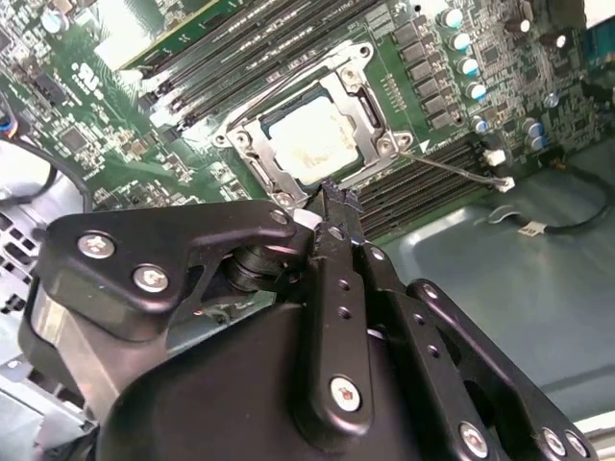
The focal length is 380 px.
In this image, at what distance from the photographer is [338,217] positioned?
141mm

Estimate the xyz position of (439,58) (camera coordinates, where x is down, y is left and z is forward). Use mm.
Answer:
(-91, -71, 201)

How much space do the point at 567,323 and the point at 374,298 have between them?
11.7 centimetres

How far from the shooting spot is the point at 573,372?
0.498 ft

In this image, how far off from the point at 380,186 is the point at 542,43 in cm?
11.3

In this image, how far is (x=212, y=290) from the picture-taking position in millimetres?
102

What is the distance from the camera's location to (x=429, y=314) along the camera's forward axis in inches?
3.81

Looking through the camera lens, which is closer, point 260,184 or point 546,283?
point 546,283

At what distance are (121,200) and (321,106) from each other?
0.462 feet

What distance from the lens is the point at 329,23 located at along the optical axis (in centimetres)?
19.1

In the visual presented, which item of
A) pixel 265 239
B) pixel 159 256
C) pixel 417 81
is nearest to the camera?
pixel 159 256

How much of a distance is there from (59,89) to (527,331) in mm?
269

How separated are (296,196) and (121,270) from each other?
17.4cm

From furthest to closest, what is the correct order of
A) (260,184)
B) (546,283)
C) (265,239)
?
(260,184) > (546,283) > (265,239)

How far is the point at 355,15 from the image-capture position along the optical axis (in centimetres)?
19.0

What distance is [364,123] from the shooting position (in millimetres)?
214

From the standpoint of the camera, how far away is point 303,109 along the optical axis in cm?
20.8

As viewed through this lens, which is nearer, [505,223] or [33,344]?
[33,344]

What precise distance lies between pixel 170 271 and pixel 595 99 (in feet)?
0.804

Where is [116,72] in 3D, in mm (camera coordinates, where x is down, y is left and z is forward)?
(-84, 101, 203)

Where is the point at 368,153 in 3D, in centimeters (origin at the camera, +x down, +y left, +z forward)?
(-4.4, -3.7, 22.3)

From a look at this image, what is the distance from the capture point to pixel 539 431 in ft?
0.257

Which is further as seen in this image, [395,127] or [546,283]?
[395,127]
